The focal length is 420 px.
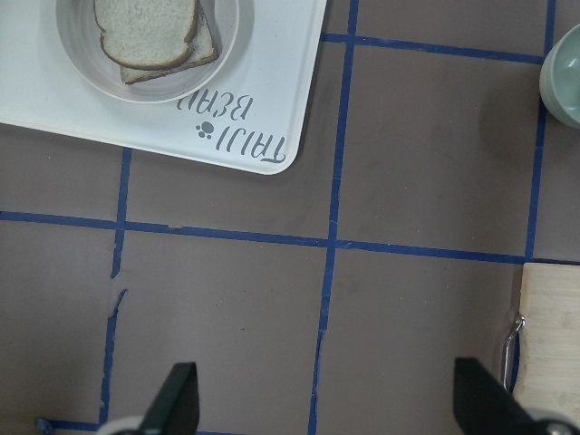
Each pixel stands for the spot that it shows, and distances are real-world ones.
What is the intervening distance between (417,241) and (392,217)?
0.134 ft

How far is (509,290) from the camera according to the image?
50.0cm

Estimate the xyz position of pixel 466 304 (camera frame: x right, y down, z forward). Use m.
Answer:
(0.206, 0.104, 0.499)

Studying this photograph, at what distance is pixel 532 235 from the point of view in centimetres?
49.9

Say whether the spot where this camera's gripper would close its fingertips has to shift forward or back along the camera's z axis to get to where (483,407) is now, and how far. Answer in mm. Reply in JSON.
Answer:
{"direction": "back", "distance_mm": 37}

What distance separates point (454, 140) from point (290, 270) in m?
0.245

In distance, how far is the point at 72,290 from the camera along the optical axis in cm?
47.9

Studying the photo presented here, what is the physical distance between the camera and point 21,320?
47.8 cm

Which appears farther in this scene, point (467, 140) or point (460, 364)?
point (467, 140)

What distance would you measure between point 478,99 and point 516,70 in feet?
0.185

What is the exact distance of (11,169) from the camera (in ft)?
1.569

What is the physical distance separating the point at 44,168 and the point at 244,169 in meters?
0.227

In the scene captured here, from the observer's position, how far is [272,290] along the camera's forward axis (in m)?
0.491

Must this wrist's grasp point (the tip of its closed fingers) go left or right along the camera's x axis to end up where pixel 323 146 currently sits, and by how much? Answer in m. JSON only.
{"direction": "right", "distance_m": 0.026}

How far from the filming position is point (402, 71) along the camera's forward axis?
490mm

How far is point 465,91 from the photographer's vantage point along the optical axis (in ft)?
1.618

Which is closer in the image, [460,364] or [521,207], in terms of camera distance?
[460,364]

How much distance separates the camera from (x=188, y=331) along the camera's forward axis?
0.487 meters

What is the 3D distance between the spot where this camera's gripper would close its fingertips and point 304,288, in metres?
0.333

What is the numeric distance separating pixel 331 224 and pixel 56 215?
0.314 meters

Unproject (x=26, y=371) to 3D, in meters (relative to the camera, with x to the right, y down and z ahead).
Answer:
(-0.304, 0.176, 0.481)

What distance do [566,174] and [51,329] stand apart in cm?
62.7

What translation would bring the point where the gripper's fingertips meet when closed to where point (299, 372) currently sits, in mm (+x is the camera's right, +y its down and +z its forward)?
(-3, 125, 334)

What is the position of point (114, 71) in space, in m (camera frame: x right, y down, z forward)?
(-0.203, -0.167, 0.481)
